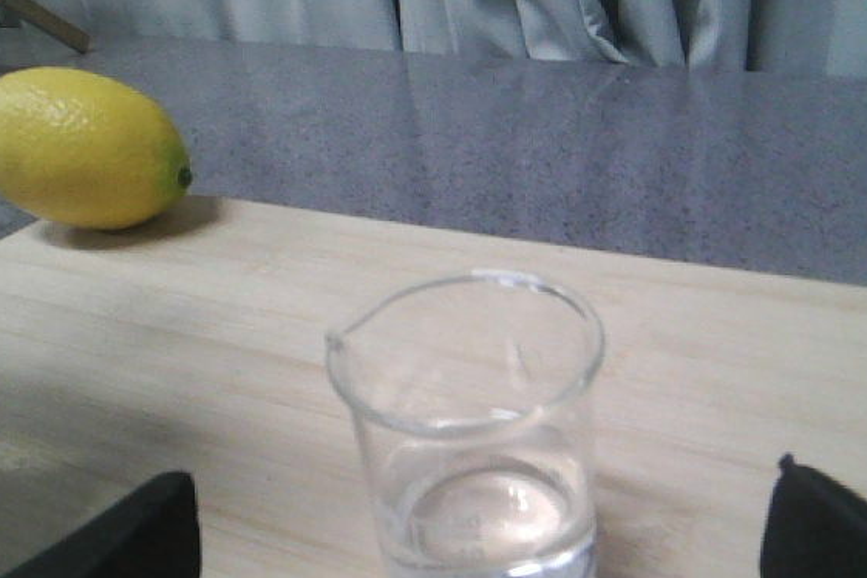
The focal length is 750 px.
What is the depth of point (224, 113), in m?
0.53
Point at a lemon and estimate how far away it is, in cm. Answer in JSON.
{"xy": [91, 155], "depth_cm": 29.0}
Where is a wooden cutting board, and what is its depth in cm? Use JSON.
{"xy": [159, 346], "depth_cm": 24.4}
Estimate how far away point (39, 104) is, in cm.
29.1
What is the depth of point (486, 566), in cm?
14.7
